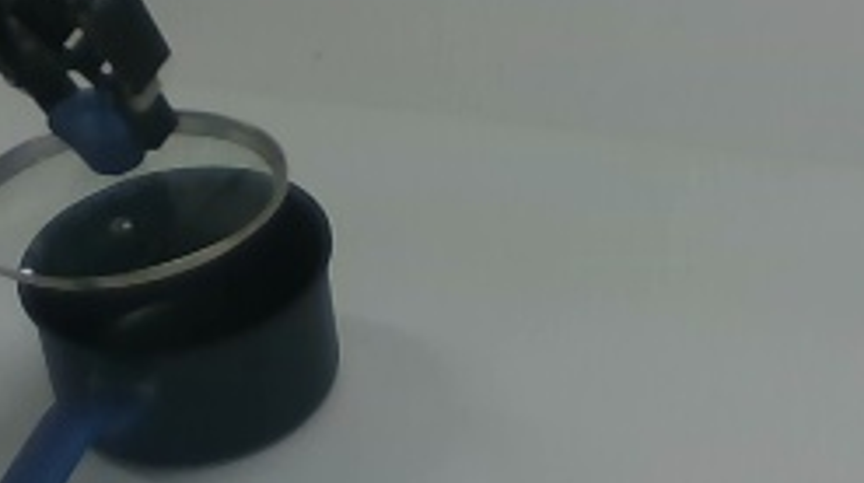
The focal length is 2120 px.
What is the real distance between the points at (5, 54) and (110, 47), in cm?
8.3
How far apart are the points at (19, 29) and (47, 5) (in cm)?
2.4
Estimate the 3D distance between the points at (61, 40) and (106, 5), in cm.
4.9
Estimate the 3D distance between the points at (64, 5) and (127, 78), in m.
0.044
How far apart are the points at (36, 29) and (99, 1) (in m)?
0.046
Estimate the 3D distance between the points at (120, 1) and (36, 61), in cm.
10.9
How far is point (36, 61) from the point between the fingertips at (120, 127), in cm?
5.3
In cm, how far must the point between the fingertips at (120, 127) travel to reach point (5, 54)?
7.1
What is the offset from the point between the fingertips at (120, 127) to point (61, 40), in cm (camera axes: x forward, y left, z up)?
-6.4, 2.4, 3.9
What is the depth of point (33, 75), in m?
1.054
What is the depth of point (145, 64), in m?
0.984
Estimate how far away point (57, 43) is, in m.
0.986
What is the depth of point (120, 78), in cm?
98.3
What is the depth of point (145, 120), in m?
1.017
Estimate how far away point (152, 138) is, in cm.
102.3
